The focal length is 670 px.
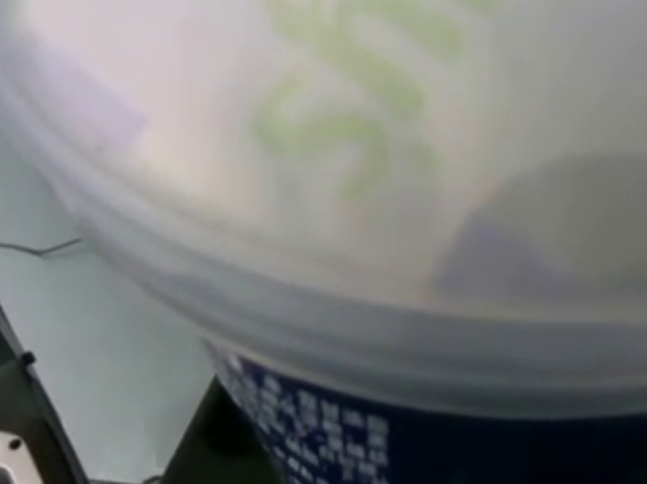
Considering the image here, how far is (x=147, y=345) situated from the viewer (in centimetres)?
131.2

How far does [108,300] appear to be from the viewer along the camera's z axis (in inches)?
54.52

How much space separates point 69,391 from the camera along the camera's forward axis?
129.3 cm

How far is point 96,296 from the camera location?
54.98 inches

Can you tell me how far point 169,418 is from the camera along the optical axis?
1.221 meters

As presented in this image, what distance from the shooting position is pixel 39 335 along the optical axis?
137.3 centimetres

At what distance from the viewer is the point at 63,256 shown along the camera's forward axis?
57.75 inches
